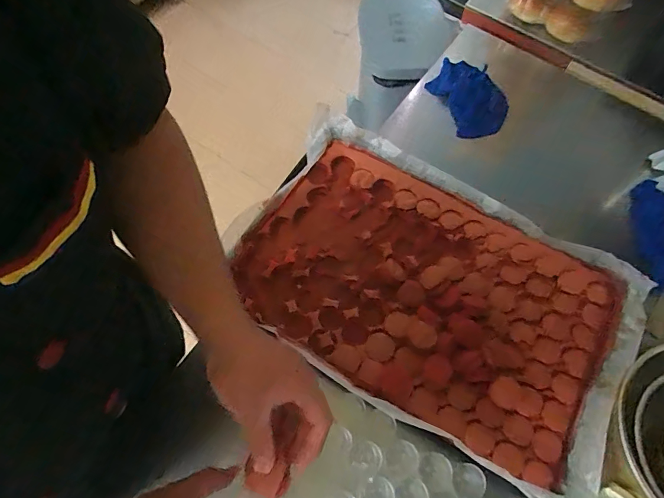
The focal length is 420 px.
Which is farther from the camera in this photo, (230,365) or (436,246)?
(436,246)

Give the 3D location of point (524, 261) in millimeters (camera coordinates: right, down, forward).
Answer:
(316, 21, 688)

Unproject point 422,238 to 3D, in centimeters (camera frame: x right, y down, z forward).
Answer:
(15.4, -1.7, 71.8)

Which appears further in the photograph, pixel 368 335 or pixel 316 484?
pixel 368 335

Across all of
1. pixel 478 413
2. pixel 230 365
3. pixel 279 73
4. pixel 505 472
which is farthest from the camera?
pixel 279 73

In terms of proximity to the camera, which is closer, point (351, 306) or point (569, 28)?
point (351, 306)

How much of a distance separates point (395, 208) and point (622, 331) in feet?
1.33

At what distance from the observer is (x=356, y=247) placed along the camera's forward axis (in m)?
0.71

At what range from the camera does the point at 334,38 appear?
1856mm

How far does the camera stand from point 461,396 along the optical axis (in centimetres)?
60.7

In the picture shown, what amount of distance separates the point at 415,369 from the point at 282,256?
278 mm

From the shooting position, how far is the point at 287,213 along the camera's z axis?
732 millimetres

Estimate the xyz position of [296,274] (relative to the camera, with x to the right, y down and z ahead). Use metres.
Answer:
(-0.059, 0.042, 0.694)

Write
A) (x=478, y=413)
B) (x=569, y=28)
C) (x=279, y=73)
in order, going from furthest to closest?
1. (x=279, y=73)
2. (x=569, y=28)
3. (x=478, y=413)

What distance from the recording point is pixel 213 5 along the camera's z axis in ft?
6.29

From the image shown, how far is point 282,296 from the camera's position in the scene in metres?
0.68

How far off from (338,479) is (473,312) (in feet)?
1.02

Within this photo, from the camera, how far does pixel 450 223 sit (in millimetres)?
726

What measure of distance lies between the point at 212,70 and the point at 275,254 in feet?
4.96

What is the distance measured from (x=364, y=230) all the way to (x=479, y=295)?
21.5cm

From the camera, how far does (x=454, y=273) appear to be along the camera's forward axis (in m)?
0.69

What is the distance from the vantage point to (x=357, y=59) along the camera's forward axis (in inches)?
71.76

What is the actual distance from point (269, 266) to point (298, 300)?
0.08 metres
